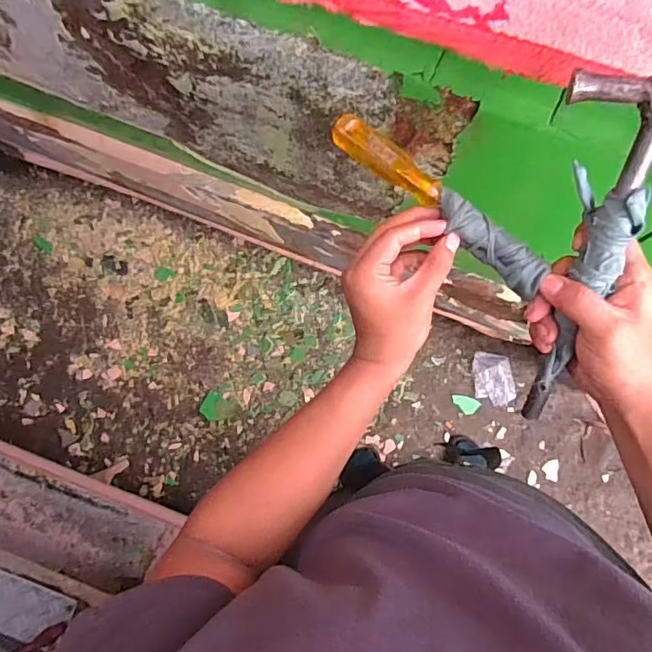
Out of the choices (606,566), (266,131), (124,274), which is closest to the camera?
(606,566)

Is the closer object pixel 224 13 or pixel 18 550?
pixel 224 13

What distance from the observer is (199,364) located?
4.606 ft

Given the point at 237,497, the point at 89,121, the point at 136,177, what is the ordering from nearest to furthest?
the point at 237,497
the point at 89,121
the point at 136,177

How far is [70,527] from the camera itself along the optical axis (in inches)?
42.16

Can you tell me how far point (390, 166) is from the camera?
42.1 cm

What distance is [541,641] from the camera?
22.9 centimetres

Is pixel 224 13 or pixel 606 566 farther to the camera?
pixel 224 13

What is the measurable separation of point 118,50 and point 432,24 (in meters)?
0.365

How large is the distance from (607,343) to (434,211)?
16.0 centimetres

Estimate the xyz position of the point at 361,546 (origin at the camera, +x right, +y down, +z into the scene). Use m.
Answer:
(0.023, 0.148, 0.332)

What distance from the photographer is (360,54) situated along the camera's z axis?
18.33 inches

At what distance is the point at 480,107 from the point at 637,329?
23.7 centimetres

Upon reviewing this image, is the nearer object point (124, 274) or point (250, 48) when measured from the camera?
point (250, 48)

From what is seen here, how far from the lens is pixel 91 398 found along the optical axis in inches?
55.21

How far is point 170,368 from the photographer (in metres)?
1.407

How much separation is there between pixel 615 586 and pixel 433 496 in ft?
0.423

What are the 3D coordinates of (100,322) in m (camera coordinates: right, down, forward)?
(-0.632, -0.004, 1.425)

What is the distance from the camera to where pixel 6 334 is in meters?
1.403

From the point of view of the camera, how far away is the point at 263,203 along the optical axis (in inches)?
34.96

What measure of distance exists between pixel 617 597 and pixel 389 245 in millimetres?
264

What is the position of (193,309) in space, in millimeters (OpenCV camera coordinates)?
(-369, -40, 1421)

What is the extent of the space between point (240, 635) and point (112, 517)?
0.971m
